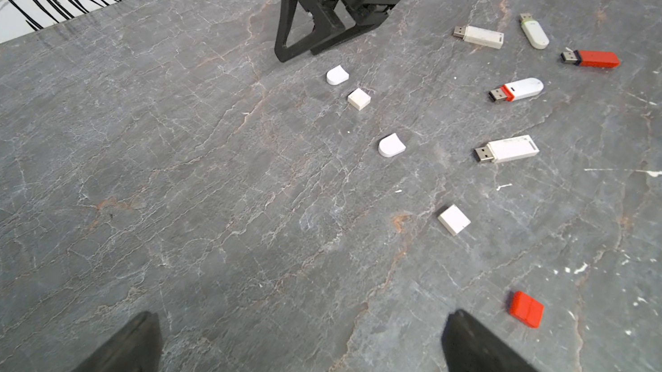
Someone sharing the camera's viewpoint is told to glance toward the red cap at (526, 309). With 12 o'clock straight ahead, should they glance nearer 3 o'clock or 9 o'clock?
3 o'clock
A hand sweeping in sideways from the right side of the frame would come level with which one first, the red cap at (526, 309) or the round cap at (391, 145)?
the red cap
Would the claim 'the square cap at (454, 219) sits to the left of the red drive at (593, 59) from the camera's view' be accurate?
yes
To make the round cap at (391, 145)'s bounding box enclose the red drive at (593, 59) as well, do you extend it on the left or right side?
right
